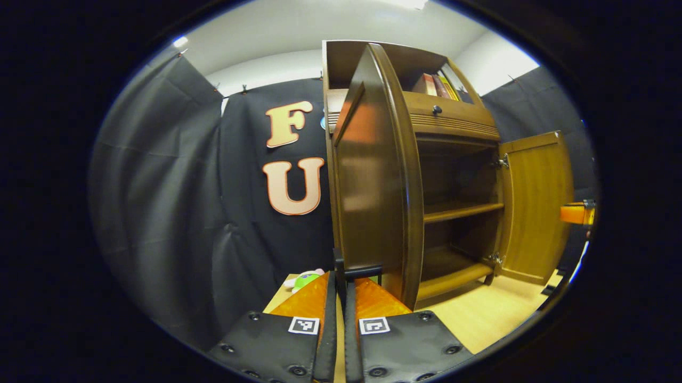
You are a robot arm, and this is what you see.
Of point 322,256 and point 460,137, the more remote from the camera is point 322,256.
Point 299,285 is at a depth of 53.6 cm.
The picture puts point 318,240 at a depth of 84.8 cm.
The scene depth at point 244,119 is 81.5 cm.
